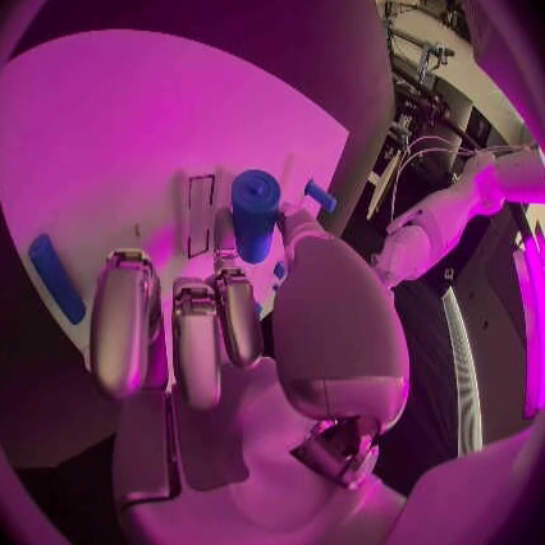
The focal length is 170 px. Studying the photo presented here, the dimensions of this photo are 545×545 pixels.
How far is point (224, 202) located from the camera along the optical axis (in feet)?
0.414

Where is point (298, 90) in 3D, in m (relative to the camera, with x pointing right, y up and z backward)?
(0.028, 0.142, -0.131)

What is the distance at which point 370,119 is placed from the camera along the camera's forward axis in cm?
30.5

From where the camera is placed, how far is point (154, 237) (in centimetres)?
10.6

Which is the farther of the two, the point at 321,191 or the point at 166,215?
the point at 321,191

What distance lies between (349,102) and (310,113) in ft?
0.386

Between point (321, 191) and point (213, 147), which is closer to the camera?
point (213, 147)

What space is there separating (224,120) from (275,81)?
0.185 ft

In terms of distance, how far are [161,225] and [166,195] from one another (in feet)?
0.063

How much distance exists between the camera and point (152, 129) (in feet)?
0.228

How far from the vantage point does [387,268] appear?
1.029 ft

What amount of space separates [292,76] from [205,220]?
13.2cm

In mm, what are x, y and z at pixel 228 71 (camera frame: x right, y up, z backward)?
(-27, 106, -80)

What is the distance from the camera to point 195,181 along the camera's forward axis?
0.320 feet

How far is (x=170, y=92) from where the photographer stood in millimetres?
65

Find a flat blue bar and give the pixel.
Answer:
[55,278]

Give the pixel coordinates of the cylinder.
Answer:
(253, 214)

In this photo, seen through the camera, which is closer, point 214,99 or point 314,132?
point 214,99

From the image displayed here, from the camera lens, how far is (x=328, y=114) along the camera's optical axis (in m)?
0.185
